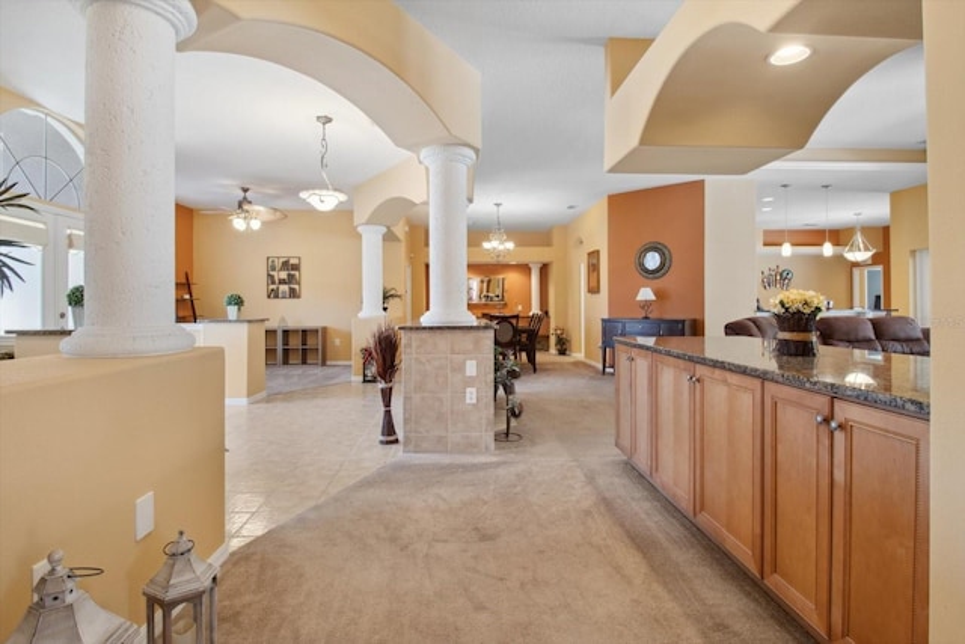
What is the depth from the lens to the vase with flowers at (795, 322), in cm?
227.9
